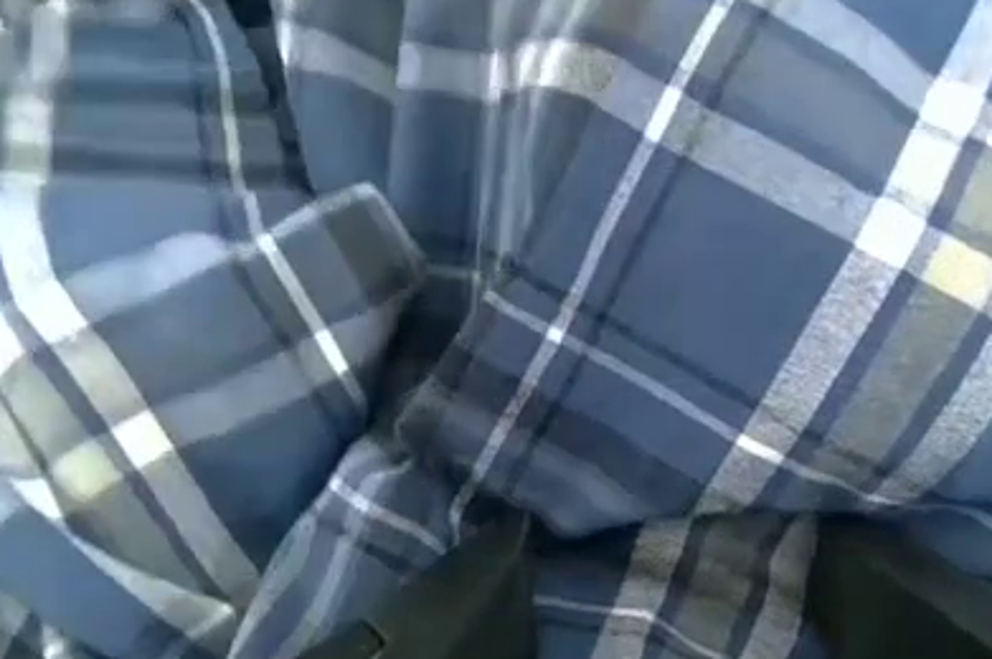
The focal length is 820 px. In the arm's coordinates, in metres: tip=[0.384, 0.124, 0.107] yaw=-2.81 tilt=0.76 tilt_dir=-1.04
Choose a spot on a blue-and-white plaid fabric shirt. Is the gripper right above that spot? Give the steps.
Blue-and-white plaid fabric shirt: pixel (310, 257)
Where the gripper would land: (678, 559)
Error right in the image ≈ -0.040 m
Error up in the image ≈ 0.031 m
Image right, in the arm's axes = (cos(yaw), sin(yaw)) = (cos(-2.81), sin(-2.81)) = (-0.946, -0.326)
Image up, in the arm's axes = (-sin(yaw), cos(yaw)) = (0.326, -0.946)
Move = error right × image right + error up × image up = -0.040 × (-0.946, -0.326) + 0.031 × (0.326, -0.946) = (0.048, -0.016) m
Target = tip + move = (0.384, 0.124) + (0.048, -0.016) = (0.432, 0.108) m
Length of the move = √(0.048² + (-0.016)²) = 0.051 m
Lined up (within 0.02 m)? 0.051 ≥ 0.02, so no
